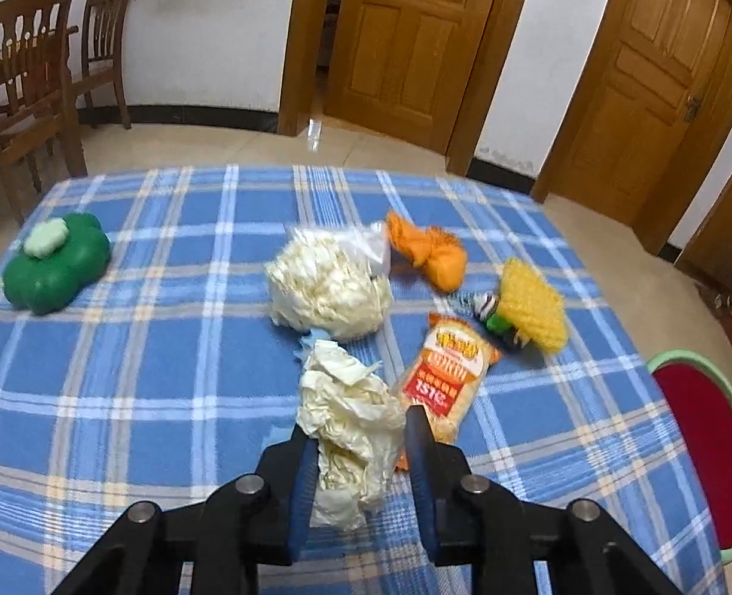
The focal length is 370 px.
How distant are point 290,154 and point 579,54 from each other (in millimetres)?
1432

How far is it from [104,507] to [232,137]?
1.886 m

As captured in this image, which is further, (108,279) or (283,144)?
(283,144)

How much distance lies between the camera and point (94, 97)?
158.0cm

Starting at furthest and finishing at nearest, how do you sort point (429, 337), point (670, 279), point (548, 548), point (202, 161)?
point (670, 279) > point (202, 161) > point (429, 337) > point (548, 548)

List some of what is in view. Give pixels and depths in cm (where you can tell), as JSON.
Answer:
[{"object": "orange snack packet", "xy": [447, 383], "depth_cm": 17.9}, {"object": "orange cloth wad", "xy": [432, 254], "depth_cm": 25.4}, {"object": "crumpled cream paper wad", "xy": [351, 428], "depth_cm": 10.4}, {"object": "bin", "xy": [713, 446]}, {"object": "blue plaid tablecloth", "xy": [133, 380], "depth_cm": 16.9}, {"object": "green clover-shaped box", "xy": [55, 269], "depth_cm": 18.0}]

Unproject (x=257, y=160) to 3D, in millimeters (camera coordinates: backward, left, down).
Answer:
(-1521, 483, -617)

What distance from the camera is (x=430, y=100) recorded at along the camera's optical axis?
1.732 m

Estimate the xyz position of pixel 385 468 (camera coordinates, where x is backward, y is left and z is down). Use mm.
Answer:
(-103, -6, 52)

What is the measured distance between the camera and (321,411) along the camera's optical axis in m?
0.101

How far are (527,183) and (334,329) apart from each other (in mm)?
1826

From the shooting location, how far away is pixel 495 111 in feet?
4.855

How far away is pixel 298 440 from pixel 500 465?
0.427 ft

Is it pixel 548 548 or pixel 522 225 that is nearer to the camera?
pixel 548 548

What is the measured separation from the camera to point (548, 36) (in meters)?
1.162

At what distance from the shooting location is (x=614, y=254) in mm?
1589

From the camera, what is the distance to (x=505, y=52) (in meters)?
1.276

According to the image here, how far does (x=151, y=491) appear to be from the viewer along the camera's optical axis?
0.132m
